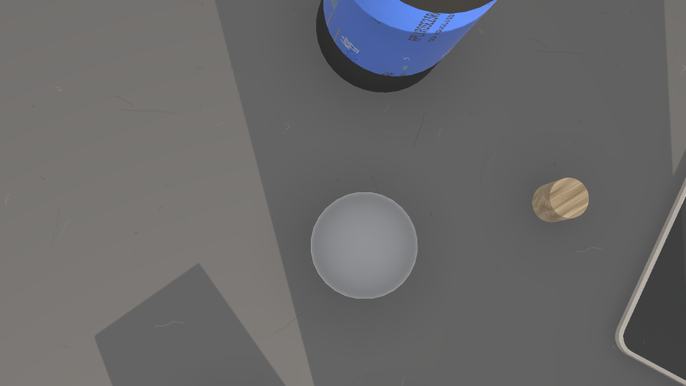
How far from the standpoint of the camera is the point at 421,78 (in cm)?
52.0

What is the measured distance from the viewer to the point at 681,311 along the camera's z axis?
1.729ft

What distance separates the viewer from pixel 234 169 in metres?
0.51

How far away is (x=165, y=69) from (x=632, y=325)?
0.30 metres

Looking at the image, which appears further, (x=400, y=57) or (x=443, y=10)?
(x=400, y=57)

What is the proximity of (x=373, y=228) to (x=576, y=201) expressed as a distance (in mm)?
122

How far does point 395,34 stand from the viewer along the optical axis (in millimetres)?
417

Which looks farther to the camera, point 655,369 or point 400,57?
point 655,369

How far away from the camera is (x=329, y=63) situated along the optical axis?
1.713 ft

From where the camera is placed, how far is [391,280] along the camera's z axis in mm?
469

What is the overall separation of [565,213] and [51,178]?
0.921 feet

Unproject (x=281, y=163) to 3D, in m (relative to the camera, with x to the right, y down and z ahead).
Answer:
(-0.035, -0.017, 0.515)

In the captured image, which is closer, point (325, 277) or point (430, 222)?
point (325, 277)

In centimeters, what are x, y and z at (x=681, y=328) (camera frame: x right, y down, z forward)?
(19.4, 7.8, 52.6)

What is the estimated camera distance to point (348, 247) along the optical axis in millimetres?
460

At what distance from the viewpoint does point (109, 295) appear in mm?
495

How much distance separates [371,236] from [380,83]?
94mm
